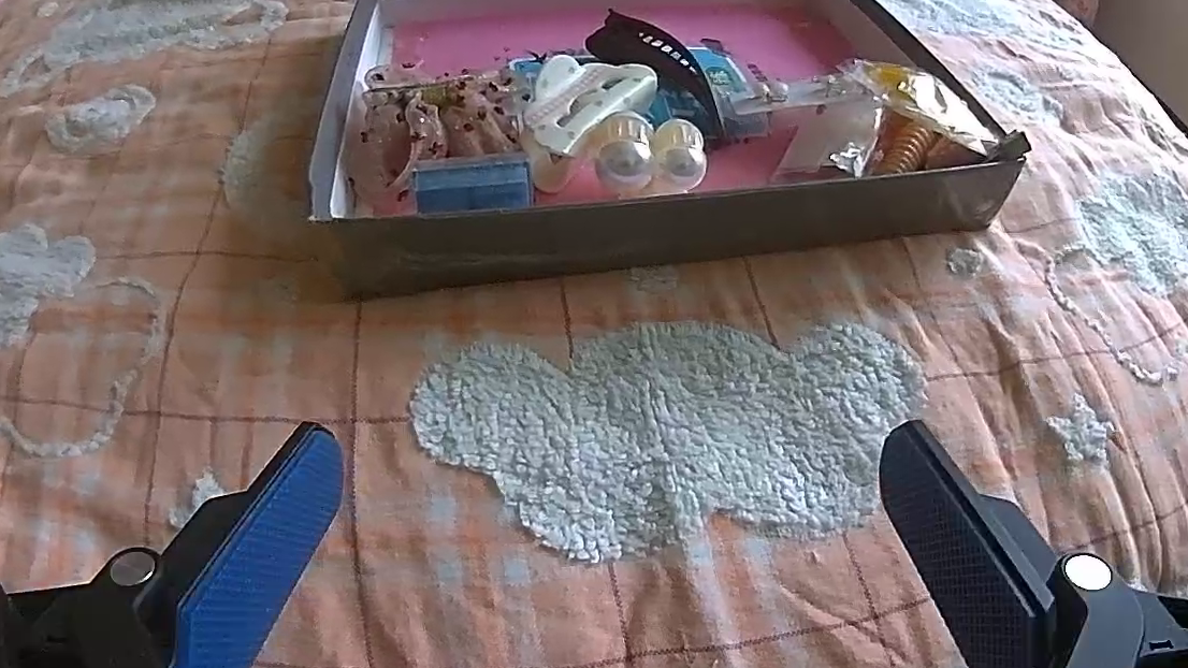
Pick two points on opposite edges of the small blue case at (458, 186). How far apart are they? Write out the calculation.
Actual size ≈ 4.2 cm
Edge pixels: (413, 191), (528, 180)
Size in pixels = sqrt((528 - 413)^2 + (191 - 180)^2) = 116 px
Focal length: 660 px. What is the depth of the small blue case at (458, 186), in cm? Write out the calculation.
Distance = focal length * actual size / size in pixels = 660 * 4.2 / 116 = 23.9 cm
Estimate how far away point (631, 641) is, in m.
0.167
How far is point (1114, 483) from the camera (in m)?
0.199
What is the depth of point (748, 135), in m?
0.308
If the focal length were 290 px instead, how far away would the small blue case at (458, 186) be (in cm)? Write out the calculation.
Distance = focal length * actual size / size in pixels = 290 * 4.2 / 116 = 10.5 cm
